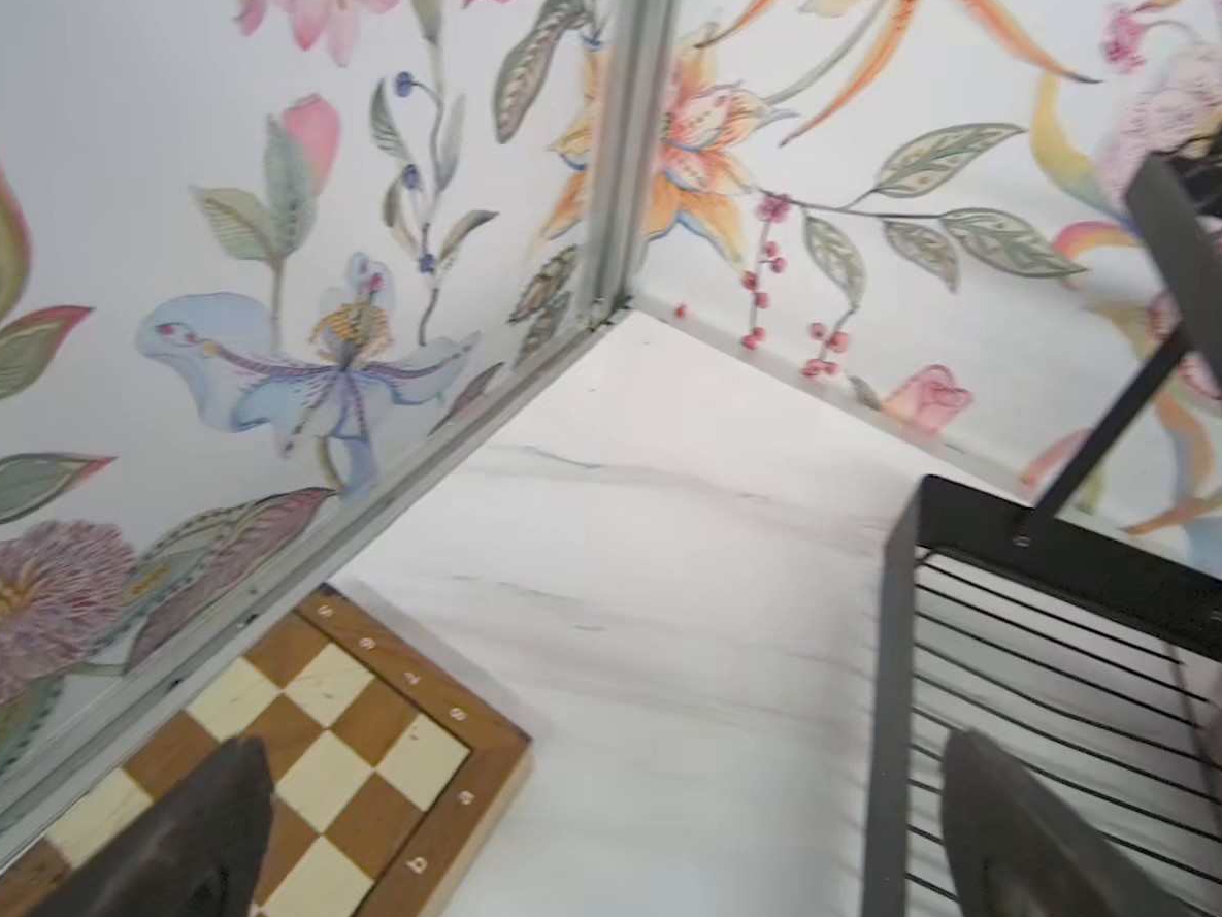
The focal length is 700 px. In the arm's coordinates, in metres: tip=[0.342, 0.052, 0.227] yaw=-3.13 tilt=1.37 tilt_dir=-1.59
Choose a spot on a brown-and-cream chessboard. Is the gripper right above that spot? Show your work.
Brown-and-cream chessboard: at (393, 758)
Going straight down, the gripper lands: below the image
Gap right in the image: about -0.054 m
Gap up in the image: about 0.087 m
Image right, in the arm's axes = (cos(yaw), sin(yaw)) = (cos(-3.13), sin(-3.13)) = (-1.000, -0.012)
Image up, in the arm's axes = (-sin(yaw), cos(yaw)) = (0.012, -1.000)
Move = gap right * image right + gap up * image up = -0.054 * (-1.000, -0.012) + 0.087 * (0.012, -1.000) = (0.055, -0.086) m
Goal = tip + move = (0.342, 0.052) + (0.055, -0.086) = (0.397, -0.034) m
Length of the move = sqrt(0.055^2 + (-0.086)^2) = 0.102 m
Lined up (within 0.02 m)? 0.102 >= 0.02, so no
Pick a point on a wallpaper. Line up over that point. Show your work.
Wallpaper: at (111, 84)
Going straight down, the gripper lands: below the image
Gap right in the image: about -0.174 m
Gap up in the image: about 0.215 m
Image right, in the arm's axes = (cos(yaw), sin(yaw)) = (cos(-3.13), sin(-3.13)) = (-1.000, -0.012)
Image up, in the arm's axes = (-sin(yaw), cos(yaw)) = (0.012, -1.000)
Move = gap right * image right + gap up * image up = -0.174 * (-1.000, -0.012) + 0.215 * (0.012, -1.000) = (0.177, -0.213) m
Goal = tip + move = (0.342, 0.052) + (0.177, -0.213) = (0.519, -0.161) m
Length of the move = sqrt(0.177^2 + (-0.213)^2) = 0.277 m
Lined up already (within 0.02 m)? 0.277 >= 0.02, so no
